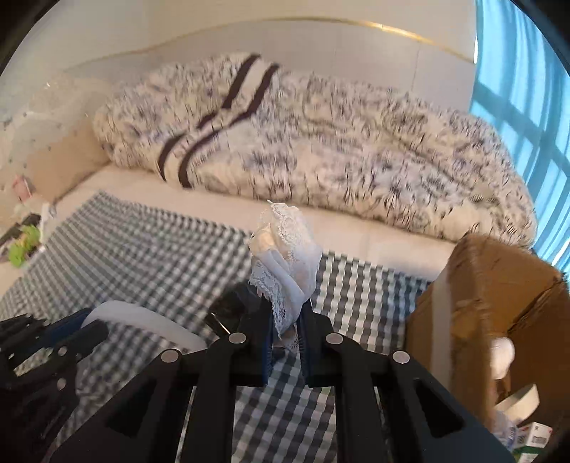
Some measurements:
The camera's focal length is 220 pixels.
* **the spot at pixel (127, 335) distance from viewpoint:** 0.208 m
* **the spot at pixel (431, 298) or the spot at pixel (142, 218) nearer camera:** the spot at pixel (431, 298)
* **depth to the spot at pixel (218, 74):** 0.593 m
* **more remote of the spot at pixel (391, 113) and the spot at pixel (212, 331):** the spot at pixel (391, 113)
* **the spot at pixel (429, 236) observed depth:** 0.359 m
